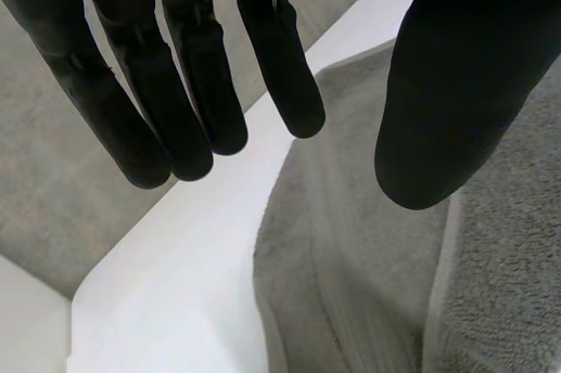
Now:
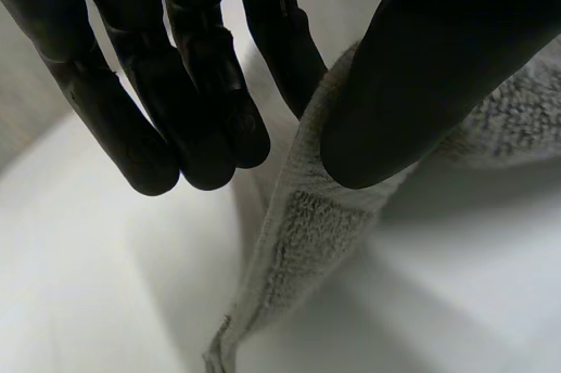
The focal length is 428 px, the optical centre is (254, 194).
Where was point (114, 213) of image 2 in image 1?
[176, 331]
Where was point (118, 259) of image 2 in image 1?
out of view
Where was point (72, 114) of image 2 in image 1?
[136, 223]
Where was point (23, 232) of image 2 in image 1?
[105, 342]
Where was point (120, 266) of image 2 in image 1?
out of view
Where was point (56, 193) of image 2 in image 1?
[129, 306]
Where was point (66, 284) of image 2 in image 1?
out of view
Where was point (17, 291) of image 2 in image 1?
out of view
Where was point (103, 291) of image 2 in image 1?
out of view
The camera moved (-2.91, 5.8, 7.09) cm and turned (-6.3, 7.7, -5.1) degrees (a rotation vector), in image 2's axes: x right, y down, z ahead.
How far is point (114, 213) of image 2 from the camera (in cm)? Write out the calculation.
Same point in image 1: (176, 331)
Lens distortion: small
Without the rotation = (176, 331) rotated by (6.3, -7.7, 5.1) degrees = (108, 275)
Parallax in y = 275 - 213 = 62 px
Pixels from centre = 275 - 194 = 81 px
Depth = (focal length * move down - pixels from centre * move ahead) / parallax = (428 * 5.8 - 81 * 7.09) / 62 = (2482.4 - 574.29) / 62 = 1908.11 / 62 = 30.8 cm
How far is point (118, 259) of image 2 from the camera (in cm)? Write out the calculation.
Same point in image 1: out of view, so can't triangulate
Depth ~ 25.7 cm
